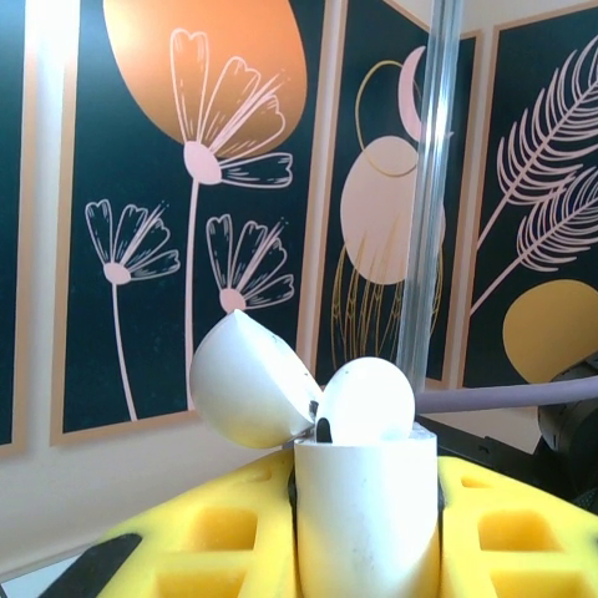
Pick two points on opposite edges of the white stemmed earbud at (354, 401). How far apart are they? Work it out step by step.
True span ≈ 1.6 cm
Opposite edges: (319, 401), (414, 401)
Span in the image = 414 - 319 = 95 px
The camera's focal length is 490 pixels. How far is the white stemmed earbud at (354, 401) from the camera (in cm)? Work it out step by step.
Depth = focal length × true span / span in the image = 490 × 1.6 / 95 = 8.3 cm
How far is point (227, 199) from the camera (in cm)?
60.6
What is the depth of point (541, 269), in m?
0.779
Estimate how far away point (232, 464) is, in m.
0.659
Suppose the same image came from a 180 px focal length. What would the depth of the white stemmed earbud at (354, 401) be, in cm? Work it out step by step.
Depth = focal length × true span / span in the image = 180 × 1.6 / 95 = 3.0 cm
